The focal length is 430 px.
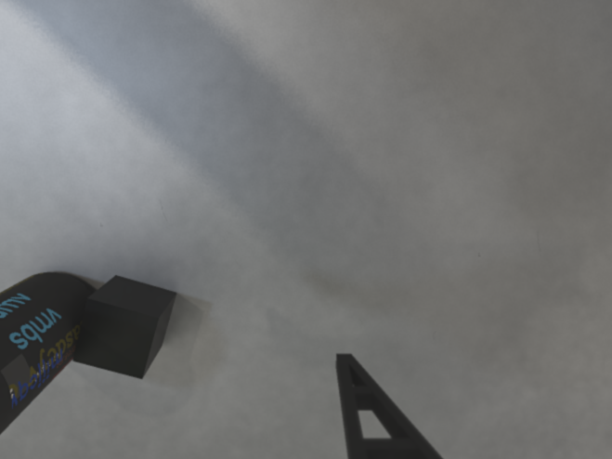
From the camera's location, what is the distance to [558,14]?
239mm

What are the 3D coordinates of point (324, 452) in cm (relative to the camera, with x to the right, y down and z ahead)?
(1.3, 15.4, 29.4)

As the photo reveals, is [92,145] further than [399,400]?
No

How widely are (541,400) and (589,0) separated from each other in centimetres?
24.9

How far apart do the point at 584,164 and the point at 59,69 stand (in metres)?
0.305

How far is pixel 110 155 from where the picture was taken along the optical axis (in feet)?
0.807

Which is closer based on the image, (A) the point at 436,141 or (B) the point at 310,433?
(A) the point at 436,141

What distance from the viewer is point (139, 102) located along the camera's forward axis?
24.0 cm

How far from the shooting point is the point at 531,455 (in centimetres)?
30.1

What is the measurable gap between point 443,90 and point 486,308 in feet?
0.455

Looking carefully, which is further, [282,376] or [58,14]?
[282,376]

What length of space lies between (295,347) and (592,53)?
9.69 inches

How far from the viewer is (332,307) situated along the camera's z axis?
27.1cm

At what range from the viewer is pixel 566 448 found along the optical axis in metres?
0.301

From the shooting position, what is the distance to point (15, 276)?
25.9 centimetres

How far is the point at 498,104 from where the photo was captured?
24.8cm

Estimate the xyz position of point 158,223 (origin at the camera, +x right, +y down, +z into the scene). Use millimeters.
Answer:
(-88, -4, 255)
